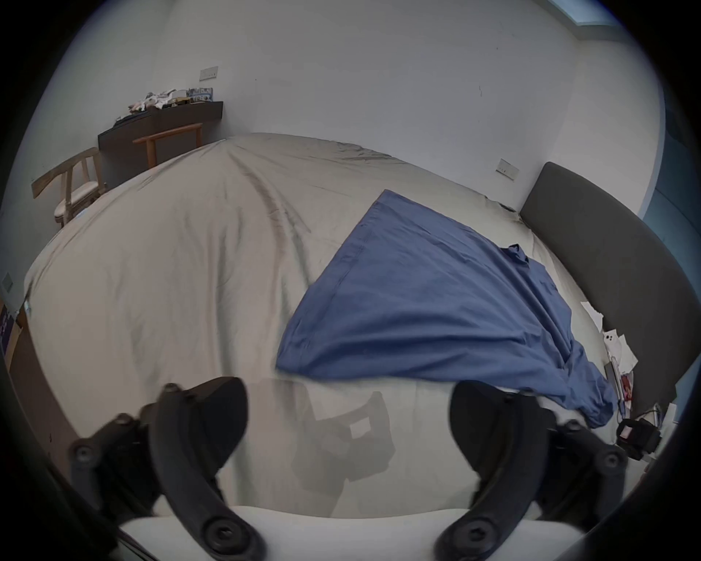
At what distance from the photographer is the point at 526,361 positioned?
240 millimetres

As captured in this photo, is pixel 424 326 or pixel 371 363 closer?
pixel 371 363

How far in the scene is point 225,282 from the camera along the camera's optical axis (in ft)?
0.734

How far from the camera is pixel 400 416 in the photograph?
6.47 inches

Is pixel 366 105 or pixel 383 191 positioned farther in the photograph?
pixel 366 105

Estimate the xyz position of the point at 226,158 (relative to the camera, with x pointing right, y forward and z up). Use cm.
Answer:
(-44.2, 57.2, 43.9)

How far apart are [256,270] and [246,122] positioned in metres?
1.432

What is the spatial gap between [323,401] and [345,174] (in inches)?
25.55

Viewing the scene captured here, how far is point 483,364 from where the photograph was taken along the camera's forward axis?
0.224 metres

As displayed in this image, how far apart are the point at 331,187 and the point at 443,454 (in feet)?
1.856

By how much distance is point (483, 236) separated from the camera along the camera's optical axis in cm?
54.8

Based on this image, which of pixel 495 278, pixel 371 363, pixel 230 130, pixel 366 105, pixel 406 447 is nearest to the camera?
pixel 406 447

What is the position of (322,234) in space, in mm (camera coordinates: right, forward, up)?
(-47, 340, 79)

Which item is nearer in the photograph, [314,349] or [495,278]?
[314,349]

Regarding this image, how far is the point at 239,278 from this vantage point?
233 millimetres

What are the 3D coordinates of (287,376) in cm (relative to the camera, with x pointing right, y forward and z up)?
(-5.7, 17.0, -8.5)

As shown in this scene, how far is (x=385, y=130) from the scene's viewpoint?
1.021 m

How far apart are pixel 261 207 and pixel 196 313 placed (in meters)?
0.252

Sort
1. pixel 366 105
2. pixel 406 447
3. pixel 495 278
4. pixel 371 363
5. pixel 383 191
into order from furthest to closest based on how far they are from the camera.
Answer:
1. pixel 366 105
2. pixel 383 191
3. pixel 495 278
4. pixel 371 363
5. pixel 406 447

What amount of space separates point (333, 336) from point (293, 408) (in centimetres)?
8.4

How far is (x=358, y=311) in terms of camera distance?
0.242m

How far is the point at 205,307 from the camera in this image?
19.3 cm

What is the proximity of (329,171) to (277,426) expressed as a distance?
0.665 metres
